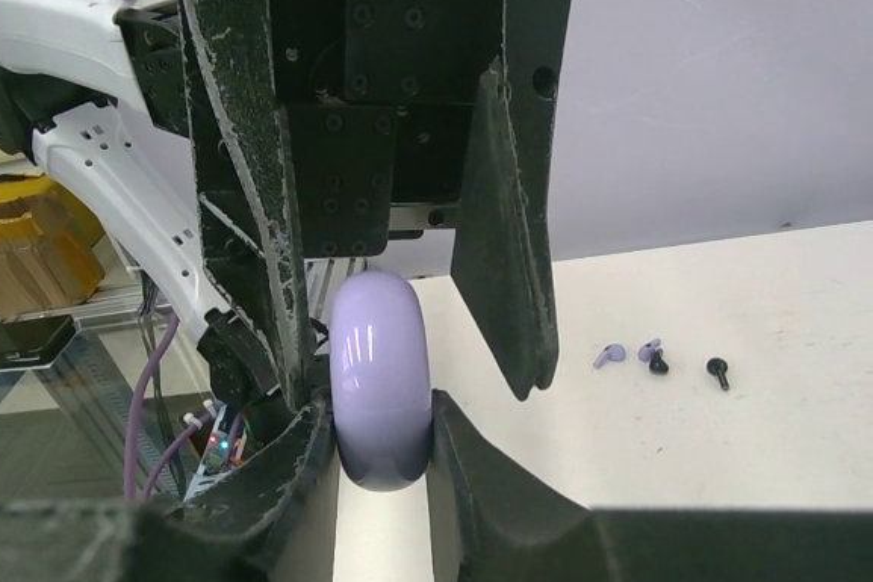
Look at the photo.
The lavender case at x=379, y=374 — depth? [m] Approximately 0.113 metres.
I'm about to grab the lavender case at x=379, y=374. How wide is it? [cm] Approximately 1.9 centimetres.
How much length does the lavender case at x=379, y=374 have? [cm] Approximately 4.7 centimetres.
